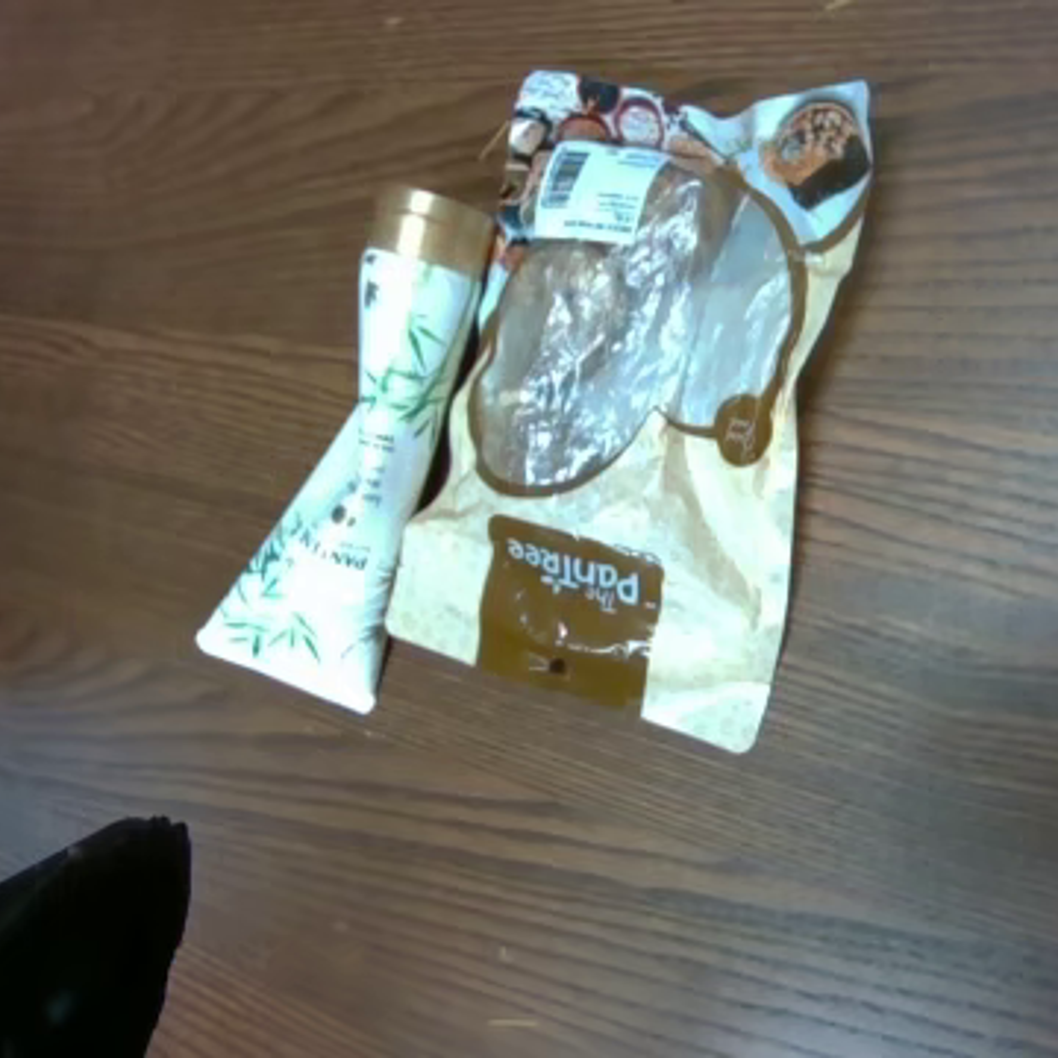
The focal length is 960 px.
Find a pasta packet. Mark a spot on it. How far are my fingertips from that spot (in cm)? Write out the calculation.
Where the fingertips would meet: pixel (635, 874), depth ≈ 9.5 cm
Pasta packet: pixel (598, 542), depth ≈ 34.4 cm
Ahead = object depth - fingertip depth = 34.4 - 9.5 = 24.9 cm
Right of the fingertips ≈ -1.4 cm
Down from the fingertips ≈ -2.8 cm
Straight-line distance = sqrt(ahead^2 + right^2 + down^2) = sqrt(24.9^2 + (-1.4)^2 + (-2.8)^2) = 25.1 cm
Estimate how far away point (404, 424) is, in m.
0.37
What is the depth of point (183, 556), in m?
0.46
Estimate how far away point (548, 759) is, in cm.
37.3
